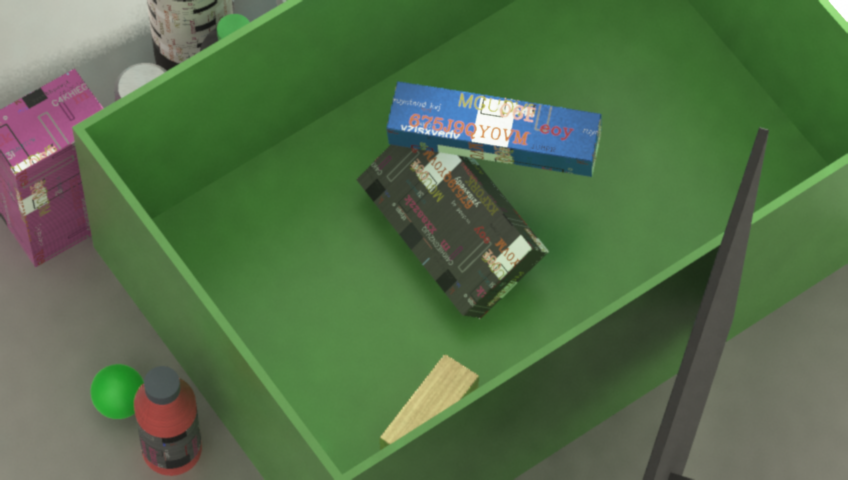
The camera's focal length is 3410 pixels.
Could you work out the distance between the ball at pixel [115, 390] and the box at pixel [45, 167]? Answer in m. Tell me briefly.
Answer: ~0.20 m
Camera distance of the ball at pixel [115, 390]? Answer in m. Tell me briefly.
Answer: Depth: 2.95 m.
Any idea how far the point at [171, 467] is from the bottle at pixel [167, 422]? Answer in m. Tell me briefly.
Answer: It's about 0.08 m.
